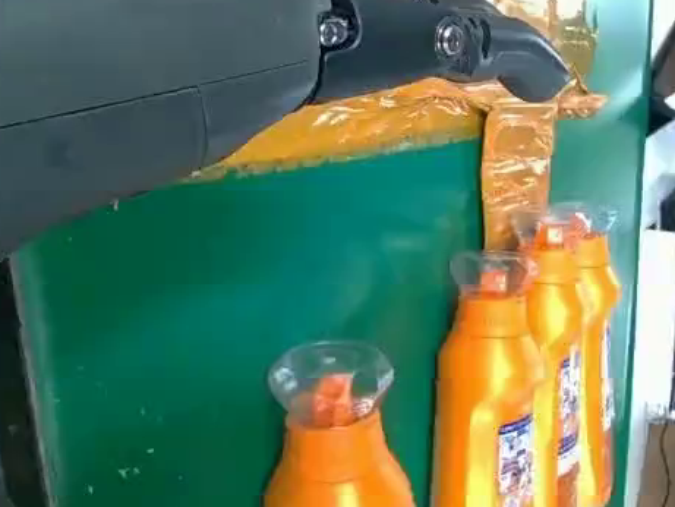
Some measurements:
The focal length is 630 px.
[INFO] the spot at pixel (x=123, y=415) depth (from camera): 11.5 inches
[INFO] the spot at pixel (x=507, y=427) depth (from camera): 17.6 inches
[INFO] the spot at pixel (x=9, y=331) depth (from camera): 10.1 inches
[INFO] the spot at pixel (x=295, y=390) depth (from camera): 13.2 inches
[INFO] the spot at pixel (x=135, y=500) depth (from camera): 11.8 inches
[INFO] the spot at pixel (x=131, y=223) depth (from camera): 11.2 inches
